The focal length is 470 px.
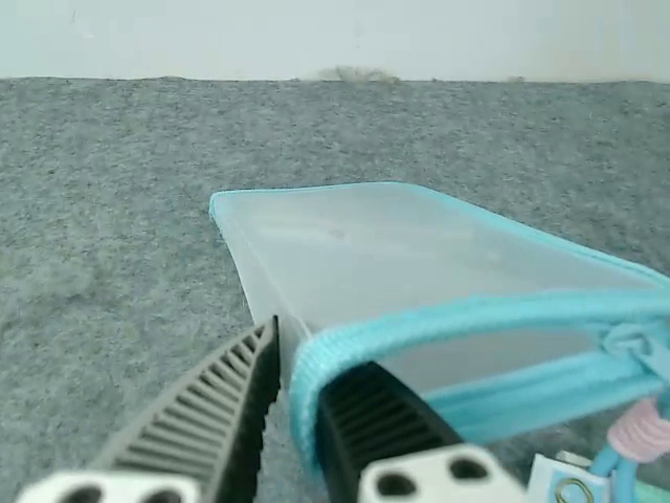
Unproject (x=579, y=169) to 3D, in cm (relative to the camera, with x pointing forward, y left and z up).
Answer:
(29.6, -15.4, 5.3)

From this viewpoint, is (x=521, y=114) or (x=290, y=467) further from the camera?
(x=521, y=114)

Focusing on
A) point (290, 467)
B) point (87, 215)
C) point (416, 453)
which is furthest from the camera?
point (87, 215)

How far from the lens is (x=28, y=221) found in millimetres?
261

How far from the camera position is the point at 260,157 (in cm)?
29.9

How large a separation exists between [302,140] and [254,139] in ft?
0.101

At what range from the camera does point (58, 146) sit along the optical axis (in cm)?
30.1

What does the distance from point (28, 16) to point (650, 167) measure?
0.427 metres

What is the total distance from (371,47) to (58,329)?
0.925 feet

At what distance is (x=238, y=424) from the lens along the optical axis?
89 mm

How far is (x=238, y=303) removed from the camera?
23.0 cm

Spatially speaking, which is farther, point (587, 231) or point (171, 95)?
point (171, 95)

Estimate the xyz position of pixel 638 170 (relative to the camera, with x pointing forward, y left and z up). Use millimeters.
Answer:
(296, -190, 53)

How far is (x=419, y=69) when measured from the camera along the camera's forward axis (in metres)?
0.367

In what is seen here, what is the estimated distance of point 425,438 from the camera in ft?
0.273

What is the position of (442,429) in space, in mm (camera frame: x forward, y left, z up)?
(86, -20, -32)

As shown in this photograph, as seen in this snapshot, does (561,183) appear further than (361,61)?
No

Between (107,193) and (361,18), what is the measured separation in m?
0.216

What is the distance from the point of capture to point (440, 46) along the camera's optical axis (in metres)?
0.360

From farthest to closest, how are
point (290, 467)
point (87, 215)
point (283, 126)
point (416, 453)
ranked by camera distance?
point (283, 126), point (87, 215), point (290, 467), point (416, 453)

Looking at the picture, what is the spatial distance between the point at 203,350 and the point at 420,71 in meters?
0.271

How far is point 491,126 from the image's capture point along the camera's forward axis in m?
0.324

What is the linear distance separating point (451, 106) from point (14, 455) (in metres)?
0.319
